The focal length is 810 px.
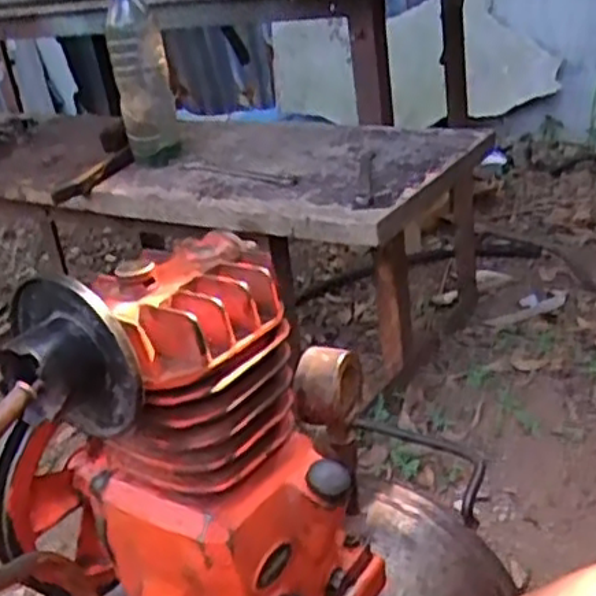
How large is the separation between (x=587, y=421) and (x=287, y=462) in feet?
2.61

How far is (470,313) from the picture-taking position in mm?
1446

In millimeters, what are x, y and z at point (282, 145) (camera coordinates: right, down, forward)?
(-19, -187, 1000)

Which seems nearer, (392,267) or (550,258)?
(392,267)

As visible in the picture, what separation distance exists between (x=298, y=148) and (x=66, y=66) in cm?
185.0

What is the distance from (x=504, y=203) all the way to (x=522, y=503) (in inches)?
36.82

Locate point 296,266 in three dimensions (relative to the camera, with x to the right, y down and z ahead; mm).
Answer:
(-3, -66, 1715)

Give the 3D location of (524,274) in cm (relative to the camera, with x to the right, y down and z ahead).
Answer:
(44.1, -4.5, 159.3)

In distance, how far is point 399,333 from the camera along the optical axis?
4.090 feet

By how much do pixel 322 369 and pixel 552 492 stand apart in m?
0.62

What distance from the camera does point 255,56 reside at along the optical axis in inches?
88.57

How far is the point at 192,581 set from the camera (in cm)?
41.2

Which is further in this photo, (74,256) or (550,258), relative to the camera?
(74,256)

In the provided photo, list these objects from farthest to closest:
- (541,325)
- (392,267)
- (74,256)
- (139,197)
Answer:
(74,256), (541,325), (392,267), (139,197)

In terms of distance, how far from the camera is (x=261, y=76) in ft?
7.62

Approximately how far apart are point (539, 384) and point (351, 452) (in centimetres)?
73.9

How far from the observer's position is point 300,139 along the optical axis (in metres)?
1.00

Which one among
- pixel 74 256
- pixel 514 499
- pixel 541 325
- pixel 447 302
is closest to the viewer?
pixel 514 499

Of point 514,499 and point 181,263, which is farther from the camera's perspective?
point 514,499

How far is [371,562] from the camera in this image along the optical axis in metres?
0.52

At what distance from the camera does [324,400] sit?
51.8 centimetres

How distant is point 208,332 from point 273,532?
0.421 feet

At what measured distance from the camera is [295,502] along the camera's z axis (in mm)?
441
